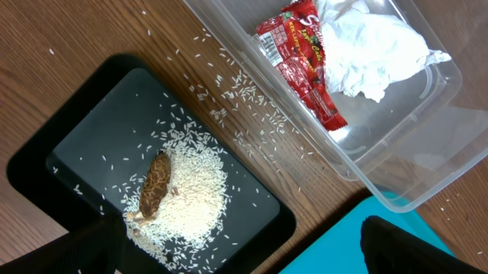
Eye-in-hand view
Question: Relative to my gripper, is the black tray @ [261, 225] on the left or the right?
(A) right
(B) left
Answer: (A)

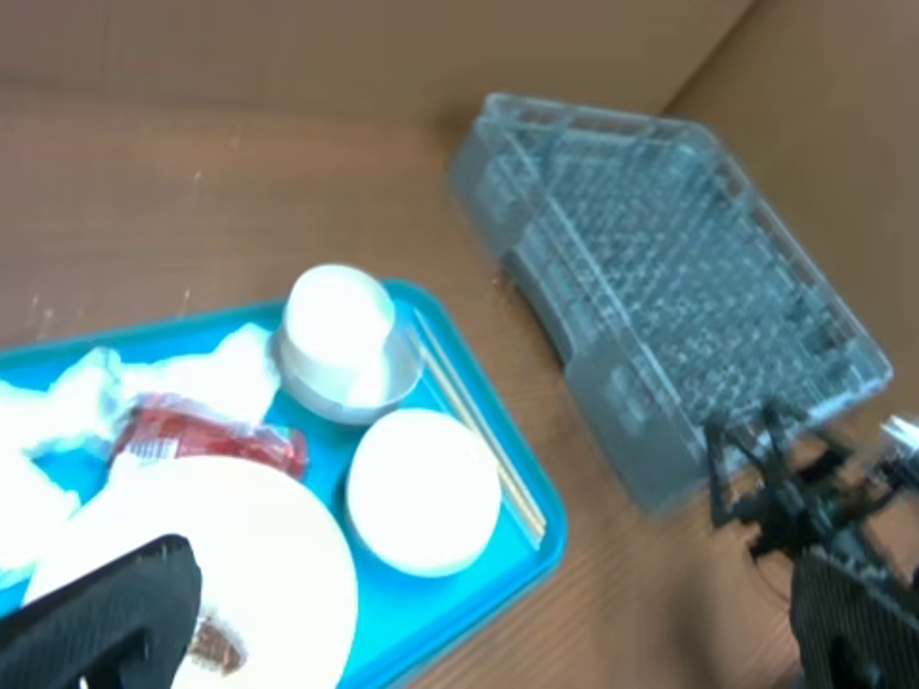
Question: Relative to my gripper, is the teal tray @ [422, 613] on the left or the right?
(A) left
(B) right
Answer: (A)

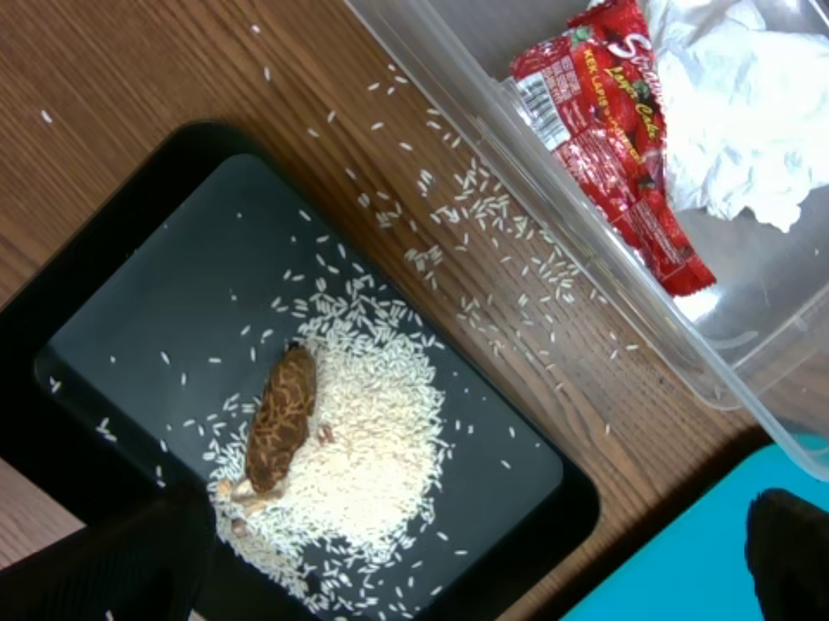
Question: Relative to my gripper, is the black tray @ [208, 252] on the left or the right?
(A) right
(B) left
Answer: (B)

